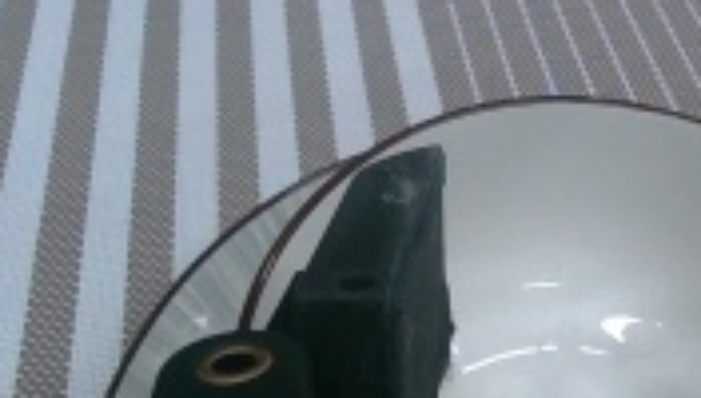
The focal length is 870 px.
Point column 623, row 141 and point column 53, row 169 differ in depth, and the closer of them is point column 623, row 141.
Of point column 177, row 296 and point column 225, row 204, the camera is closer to point column 177, row 296.
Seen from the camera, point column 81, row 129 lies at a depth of 27.1 cm.
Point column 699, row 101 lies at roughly 27.1 cm from the camera.
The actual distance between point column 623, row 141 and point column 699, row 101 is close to 12.4 cm.
